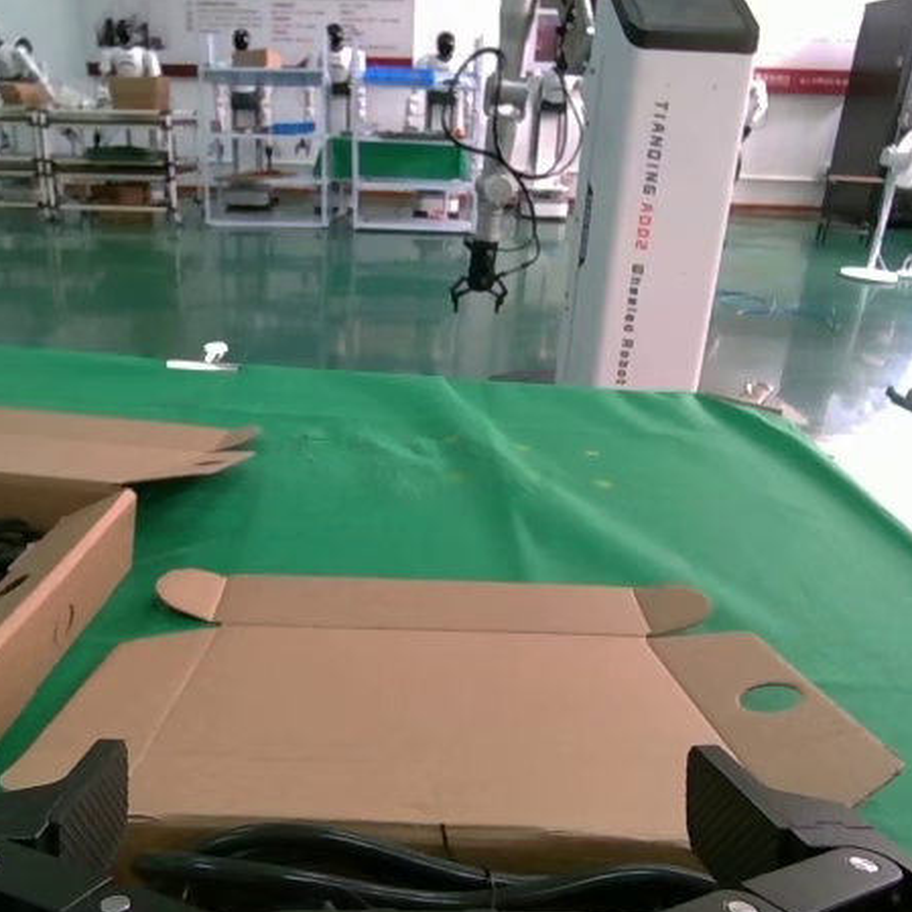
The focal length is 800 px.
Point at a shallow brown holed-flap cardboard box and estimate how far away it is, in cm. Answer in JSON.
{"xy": [488, 724], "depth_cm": 31.9}
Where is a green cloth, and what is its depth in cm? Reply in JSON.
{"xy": [399, 476], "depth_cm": 58.0}
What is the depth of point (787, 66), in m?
4.53
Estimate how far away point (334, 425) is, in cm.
66.7
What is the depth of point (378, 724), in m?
0.32
